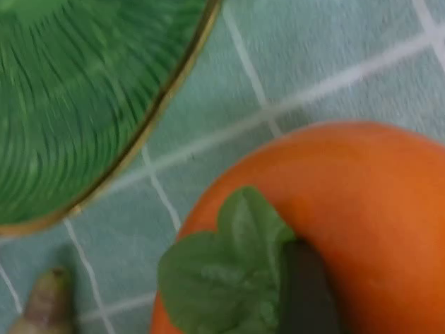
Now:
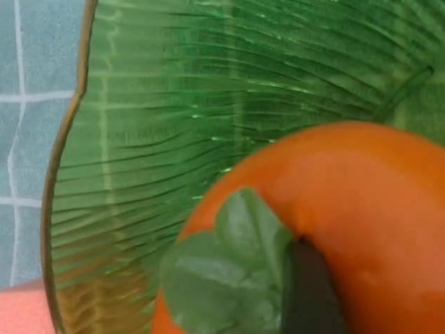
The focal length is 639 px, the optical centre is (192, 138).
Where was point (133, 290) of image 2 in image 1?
out of view
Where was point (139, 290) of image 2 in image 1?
out of view
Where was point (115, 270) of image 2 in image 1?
out of view
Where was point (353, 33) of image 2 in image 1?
out of view
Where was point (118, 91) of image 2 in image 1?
out of view
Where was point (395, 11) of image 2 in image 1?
out of view
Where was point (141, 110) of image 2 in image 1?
out of view
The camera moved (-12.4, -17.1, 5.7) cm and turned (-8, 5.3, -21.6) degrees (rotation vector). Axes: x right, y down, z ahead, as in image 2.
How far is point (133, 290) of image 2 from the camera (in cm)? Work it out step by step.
Match in image 1: out of view, so can't triangulate
Depth by eye ≈ 19.2 cm
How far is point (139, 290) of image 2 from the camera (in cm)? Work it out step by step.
Match in image 1: out of view, so can't triangulate
Depth by eye ≈ 19.3 cm
